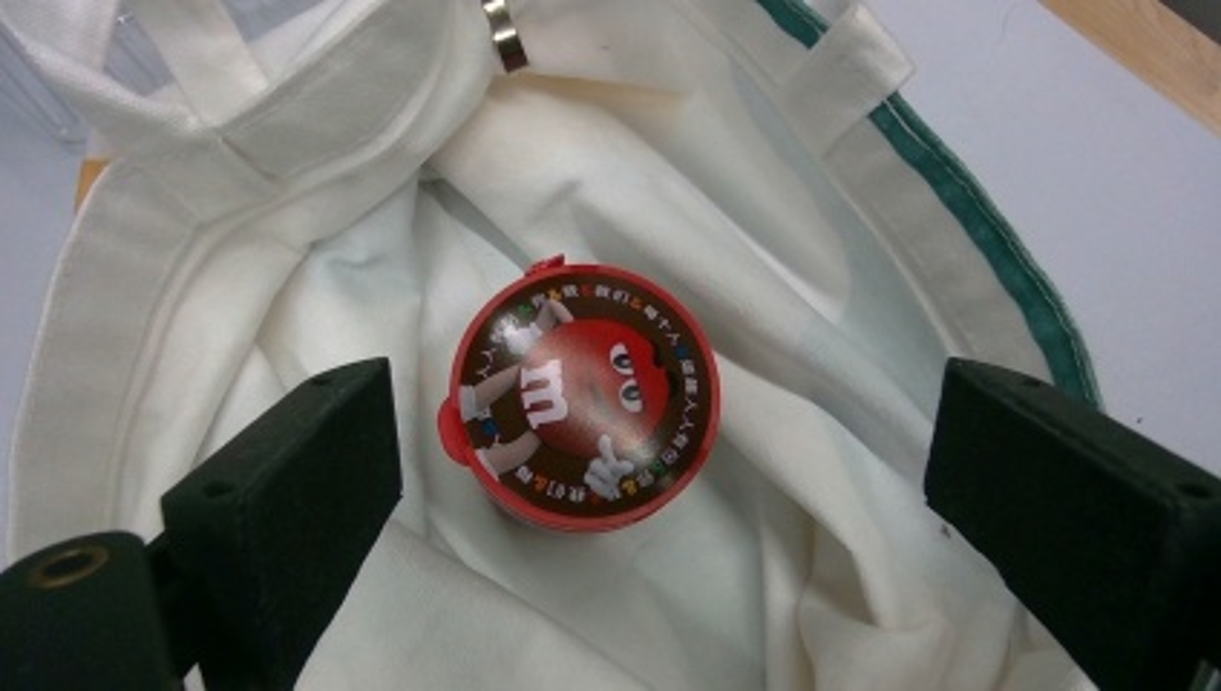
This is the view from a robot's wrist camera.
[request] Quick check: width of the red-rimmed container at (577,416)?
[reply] roughly 6.4 cm
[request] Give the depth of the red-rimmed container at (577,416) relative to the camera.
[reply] Around 14.2 cm.
